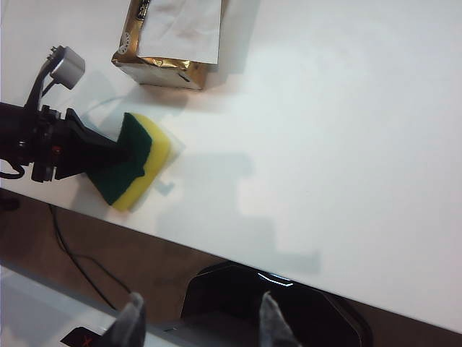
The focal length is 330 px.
What is the distance between the camera and the tissue pack at (x=170, y=43) (mm)? Digits only.
347
How far in the gripper's pointing direction does the sponge at (x=138, y=166) lie beyond the fingertips (mm)? Digits only.
259
In the wrist cam, what up/down offset separates the end effector's pointing axis from the tissue pack at (x=170, y=43) (mm)? Digits only. Positive means down.
-16
